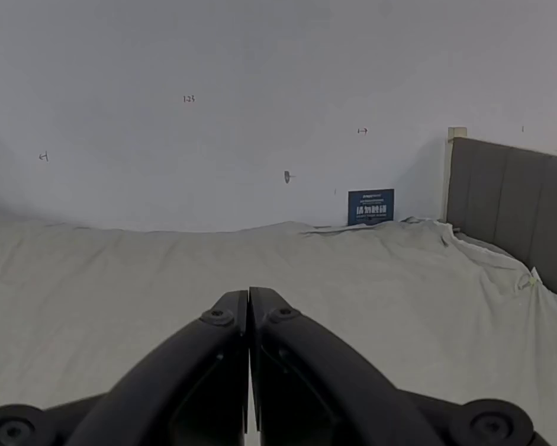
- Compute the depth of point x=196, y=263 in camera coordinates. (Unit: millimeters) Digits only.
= 899
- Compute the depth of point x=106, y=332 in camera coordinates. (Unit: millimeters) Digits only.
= 586
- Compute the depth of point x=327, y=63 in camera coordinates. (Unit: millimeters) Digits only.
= 1047
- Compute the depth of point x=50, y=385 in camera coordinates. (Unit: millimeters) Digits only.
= 431
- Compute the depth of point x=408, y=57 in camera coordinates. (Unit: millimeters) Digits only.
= 1047
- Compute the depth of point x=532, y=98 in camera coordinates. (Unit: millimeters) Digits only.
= 1105
